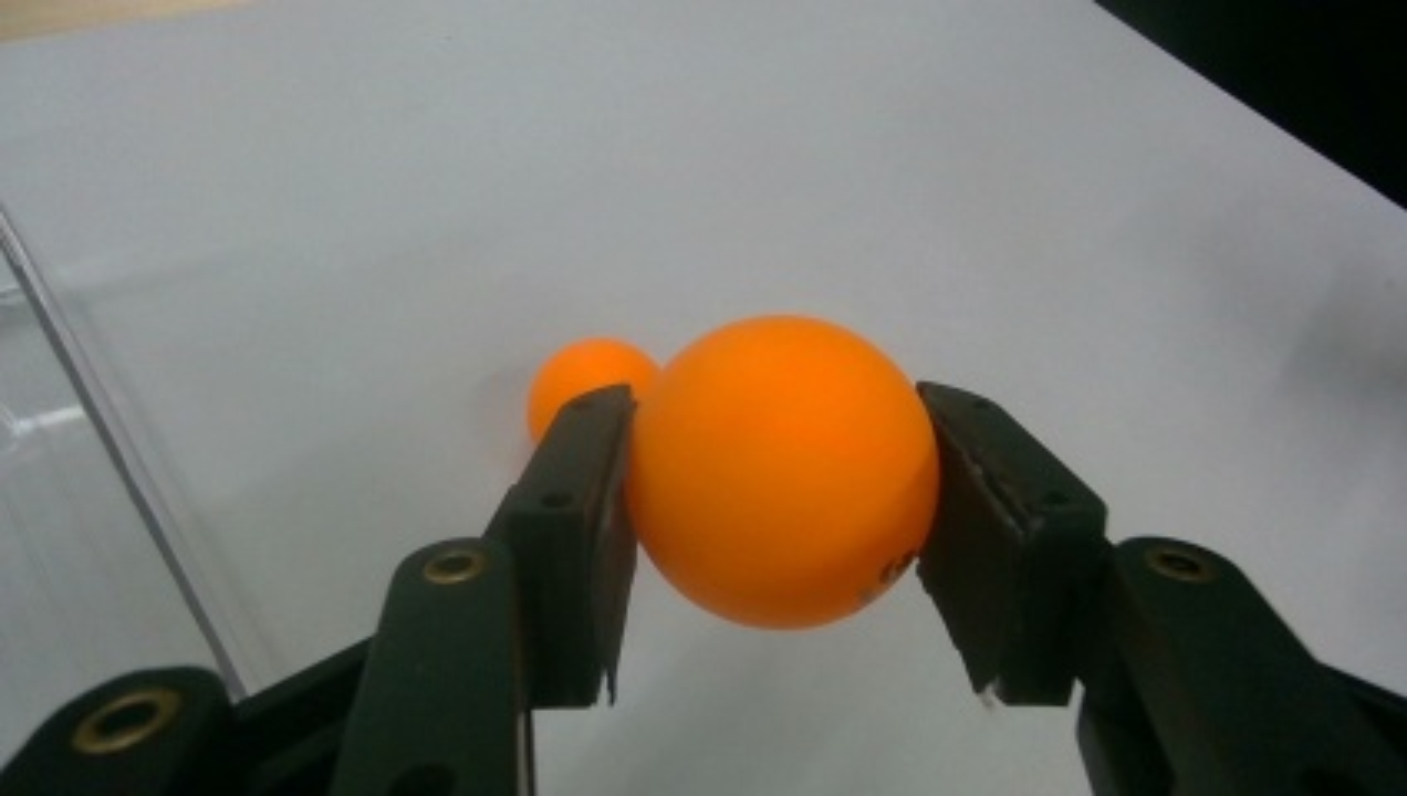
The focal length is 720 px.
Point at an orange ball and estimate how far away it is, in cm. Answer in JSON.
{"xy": [598, 363], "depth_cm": 18.7}
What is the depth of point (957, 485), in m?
0.080
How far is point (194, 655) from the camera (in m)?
0.164
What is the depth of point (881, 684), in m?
0.199
